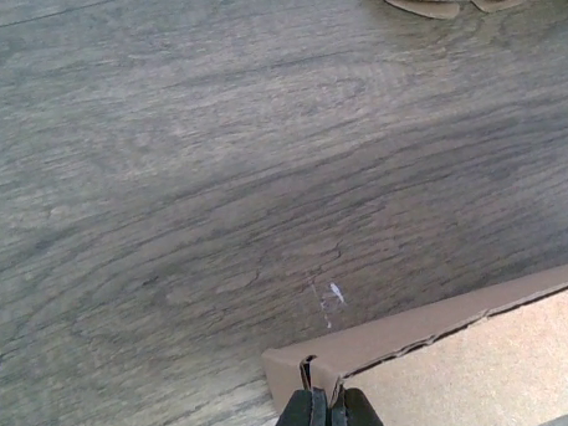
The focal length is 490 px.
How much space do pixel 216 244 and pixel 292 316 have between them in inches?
2.15

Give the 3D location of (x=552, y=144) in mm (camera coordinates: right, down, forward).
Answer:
(168, -43, 294)

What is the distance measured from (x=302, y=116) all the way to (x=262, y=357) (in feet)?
0.456

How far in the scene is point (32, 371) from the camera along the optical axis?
0.755 ft

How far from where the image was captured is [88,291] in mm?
245

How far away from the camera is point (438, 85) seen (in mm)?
304

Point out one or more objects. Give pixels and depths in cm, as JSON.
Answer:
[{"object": "paper box", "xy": [520, 347], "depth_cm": 10.8}]

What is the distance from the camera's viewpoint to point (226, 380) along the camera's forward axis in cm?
23.3

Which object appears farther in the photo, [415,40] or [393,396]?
[415,40]

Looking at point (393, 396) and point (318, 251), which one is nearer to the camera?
point (393, 396)

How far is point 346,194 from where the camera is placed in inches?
10.73

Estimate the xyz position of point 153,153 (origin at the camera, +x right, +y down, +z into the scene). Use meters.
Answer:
(-0.070, -0.032, 0.274)

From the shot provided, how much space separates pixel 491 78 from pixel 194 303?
231 mm

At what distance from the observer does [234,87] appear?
293 millimetres

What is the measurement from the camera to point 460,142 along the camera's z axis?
0.290 m

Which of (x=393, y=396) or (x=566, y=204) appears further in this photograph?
(x=566, y=204)

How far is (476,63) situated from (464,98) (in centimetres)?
3.0

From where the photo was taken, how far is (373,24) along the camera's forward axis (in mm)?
317
